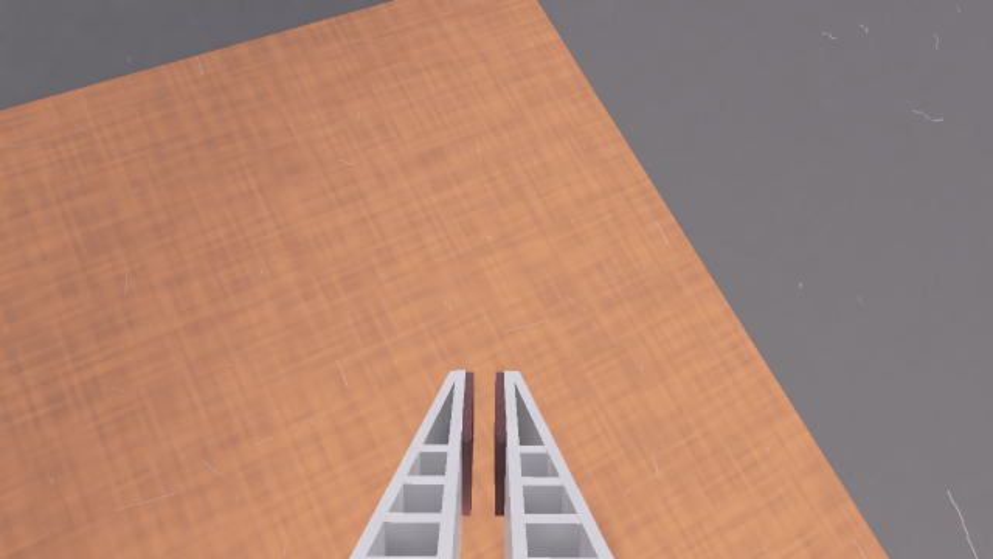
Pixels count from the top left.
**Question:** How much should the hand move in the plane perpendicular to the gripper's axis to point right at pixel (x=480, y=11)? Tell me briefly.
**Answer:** Shift it 0.4 cm left and 4.5 cm up.

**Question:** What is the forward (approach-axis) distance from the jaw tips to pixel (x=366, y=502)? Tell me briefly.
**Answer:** Around 11.1 cm forward.

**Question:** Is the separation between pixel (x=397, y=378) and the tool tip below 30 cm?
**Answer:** yes

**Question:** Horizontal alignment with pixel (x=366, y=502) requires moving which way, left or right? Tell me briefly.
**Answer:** left

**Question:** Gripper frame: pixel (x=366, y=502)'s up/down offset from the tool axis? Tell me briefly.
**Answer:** Estimate: 11.1 cm down.

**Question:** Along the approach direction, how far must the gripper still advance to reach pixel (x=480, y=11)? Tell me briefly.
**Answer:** Roughly 27.7 cm.

